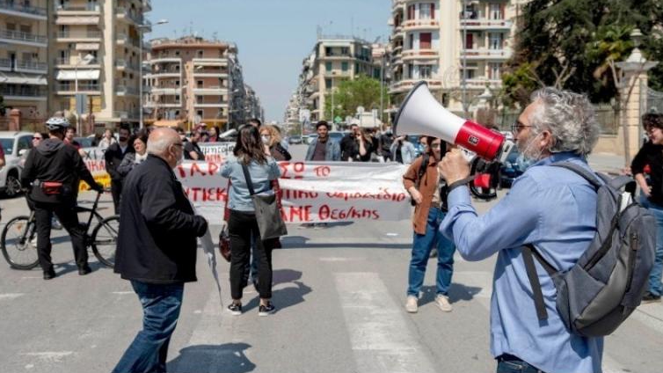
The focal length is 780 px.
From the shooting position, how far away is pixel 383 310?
7383mm

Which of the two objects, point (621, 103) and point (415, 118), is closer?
point (415, 118)

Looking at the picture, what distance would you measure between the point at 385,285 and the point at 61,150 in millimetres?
4122

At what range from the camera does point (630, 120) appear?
32.3 metres

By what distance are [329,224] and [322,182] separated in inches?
110

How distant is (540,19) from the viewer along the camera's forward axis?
4695 cm

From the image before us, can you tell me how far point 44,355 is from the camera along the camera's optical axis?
577 centimetres

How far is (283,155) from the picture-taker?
12257 mm

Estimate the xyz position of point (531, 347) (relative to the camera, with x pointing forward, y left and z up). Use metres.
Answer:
(2.91, -0.75, -0.60)

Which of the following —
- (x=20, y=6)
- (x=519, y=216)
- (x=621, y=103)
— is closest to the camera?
(x=519, y=216)

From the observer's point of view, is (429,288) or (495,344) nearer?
(495,344)

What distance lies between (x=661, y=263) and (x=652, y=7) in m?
42.6

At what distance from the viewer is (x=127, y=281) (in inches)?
345

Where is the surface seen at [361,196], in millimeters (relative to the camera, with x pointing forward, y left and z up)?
(11571, -451, -150)

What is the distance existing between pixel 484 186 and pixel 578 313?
9.37 ft

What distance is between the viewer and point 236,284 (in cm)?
733

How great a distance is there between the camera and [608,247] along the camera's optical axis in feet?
8.90

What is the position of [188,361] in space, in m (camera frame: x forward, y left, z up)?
(5.73, 1.05, -1.28)

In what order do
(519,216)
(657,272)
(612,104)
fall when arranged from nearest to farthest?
(519,216), (657,272), (612,104)

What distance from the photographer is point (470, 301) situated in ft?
26.0

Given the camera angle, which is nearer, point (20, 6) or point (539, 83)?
point (539, 83)

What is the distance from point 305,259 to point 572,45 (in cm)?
3957

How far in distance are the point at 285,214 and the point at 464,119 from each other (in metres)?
8.35
